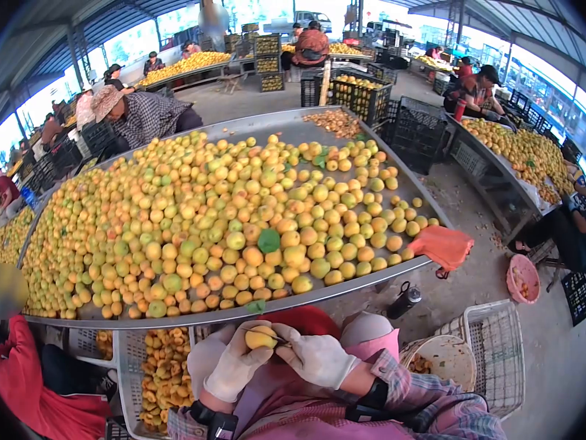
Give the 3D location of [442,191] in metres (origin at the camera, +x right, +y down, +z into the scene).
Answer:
(1.122, -0.215, 1.406)

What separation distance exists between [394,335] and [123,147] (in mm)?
2134

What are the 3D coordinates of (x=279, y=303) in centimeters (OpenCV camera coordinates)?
(-3.0, 19.2, 49.2)

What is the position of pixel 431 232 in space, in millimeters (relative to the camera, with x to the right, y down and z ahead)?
(424, 37, 594)

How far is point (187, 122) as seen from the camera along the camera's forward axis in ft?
4.192

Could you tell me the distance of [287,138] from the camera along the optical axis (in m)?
1.084

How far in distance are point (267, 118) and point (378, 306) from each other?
1132 millimetres

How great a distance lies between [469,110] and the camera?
137.4cm

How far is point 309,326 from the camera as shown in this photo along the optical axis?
30.65 inches

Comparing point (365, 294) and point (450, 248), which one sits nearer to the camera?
point (450, 248)

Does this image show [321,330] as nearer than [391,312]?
Yes

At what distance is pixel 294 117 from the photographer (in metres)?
1.177

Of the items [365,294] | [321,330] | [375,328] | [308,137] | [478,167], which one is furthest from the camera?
[478,167]

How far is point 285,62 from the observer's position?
8.665 ft

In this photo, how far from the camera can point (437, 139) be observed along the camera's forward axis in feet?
4.185

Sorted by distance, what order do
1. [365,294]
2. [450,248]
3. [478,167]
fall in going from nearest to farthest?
1. [450,248]
2. [365,294]
3. [478,167]

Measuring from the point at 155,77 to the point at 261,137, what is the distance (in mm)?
3133

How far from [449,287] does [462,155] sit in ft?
3.805

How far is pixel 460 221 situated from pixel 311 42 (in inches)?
102.50

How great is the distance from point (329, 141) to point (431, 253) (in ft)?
2.335

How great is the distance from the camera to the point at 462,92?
1.436 m

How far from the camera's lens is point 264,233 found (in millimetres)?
560

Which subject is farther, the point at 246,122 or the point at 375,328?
the point at 246,122
